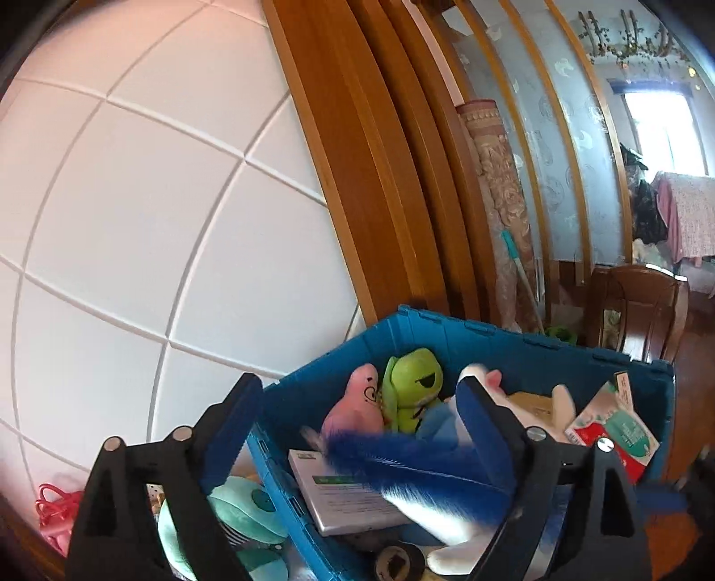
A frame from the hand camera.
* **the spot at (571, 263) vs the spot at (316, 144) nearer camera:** the spot at (316, 144)
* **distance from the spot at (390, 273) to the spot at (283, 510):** 519 millimeters
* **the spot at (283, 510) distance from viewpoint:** 232 millimeters
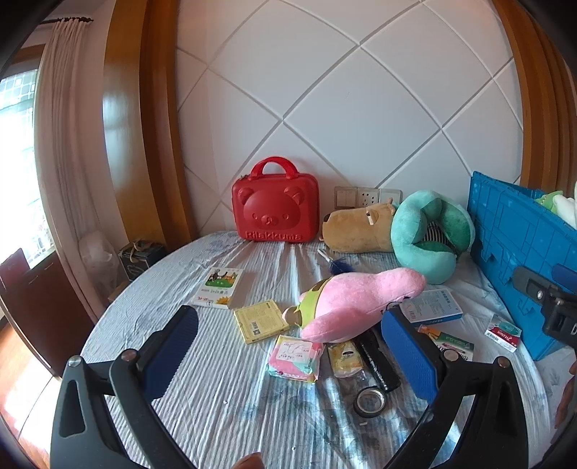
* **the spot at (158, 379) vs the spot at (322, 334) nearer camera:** the spot at (158, 379)
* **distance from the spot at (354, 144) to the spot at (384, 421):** 794 millimeters
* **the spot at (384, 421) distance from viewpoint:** 248 millimeters
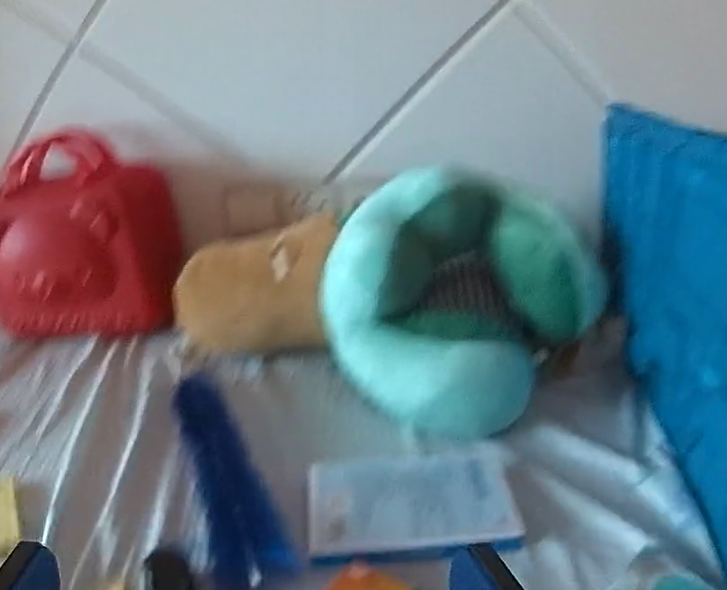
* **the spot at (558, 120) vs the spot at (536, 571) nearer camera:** the spot at (536, 571)
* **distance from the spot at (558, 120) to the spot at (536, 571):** 580 millimeters
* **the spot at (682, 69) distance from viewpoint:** 668 millimeters
